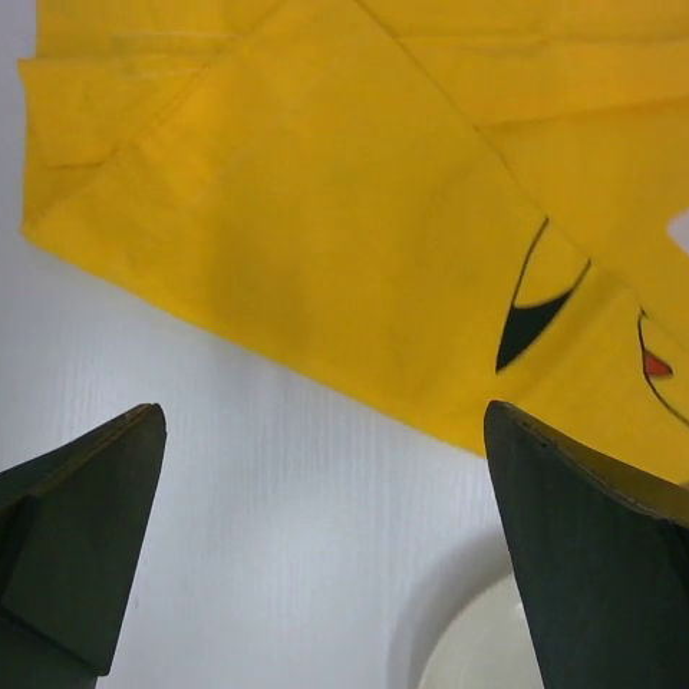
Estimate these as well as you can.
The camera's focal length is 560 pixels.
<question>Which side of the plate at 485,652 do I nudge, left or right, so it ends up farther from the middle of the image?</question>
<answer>left</answer>
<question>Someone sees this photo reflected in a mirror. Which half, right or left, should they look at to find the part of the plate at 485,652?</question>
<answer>left</answer>
